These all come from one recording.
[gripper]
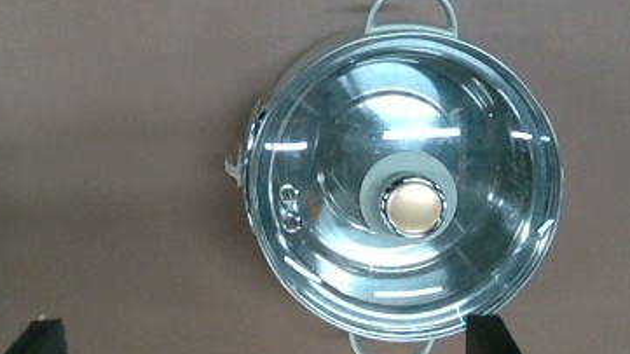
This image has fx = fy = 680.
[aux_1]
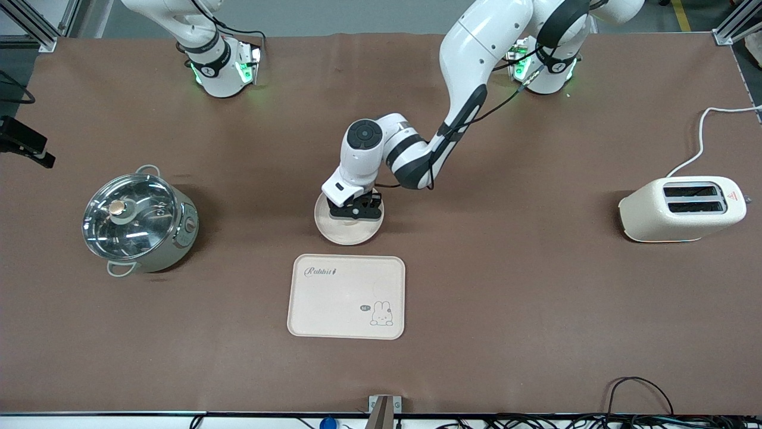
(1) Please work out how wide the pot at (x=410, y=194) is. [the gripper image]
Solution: Just about 24.0 cm.
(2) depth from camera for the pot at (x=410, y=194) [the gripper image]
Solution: Roughly 46.8 cm.
